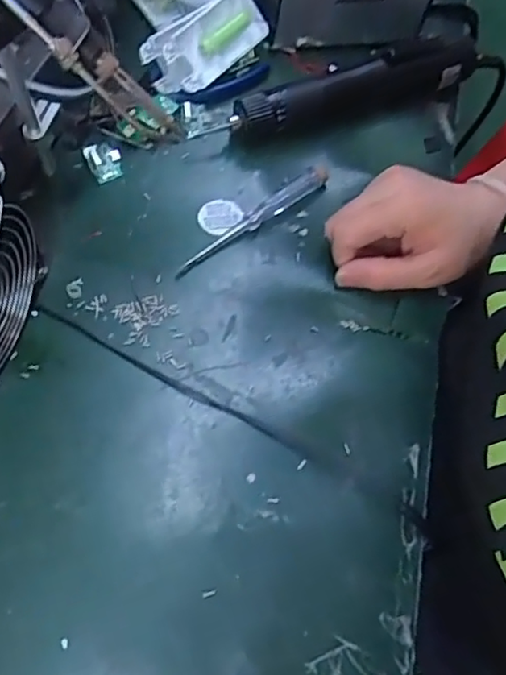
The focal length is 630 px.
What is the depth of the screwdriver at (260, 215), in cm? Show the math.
Edge pixels: (179, 269), (327, 175)
Actual size parallel to the image plane ≈ 12.7 cm
Size in pixels = √((327 − 179)² + (269 − 175)²) = 175 px
Depth = focal length × actual size ÷ size in pixels = 630 × 12.7 ÷ 175 = 45.7 cm
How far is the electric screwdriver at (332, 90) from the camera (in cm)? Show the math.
Edge pixels: (193, 135), (474, 46)
Actual size parallel to the image plane ≈ 23.4 cm
Size in pixels = √((474 − 193)² + (135 − 46)²) = 295 px
Depth = focal length × actual size ÷ size in pixels = 630 × 23.4 ÷ 295 = 50.0 cm
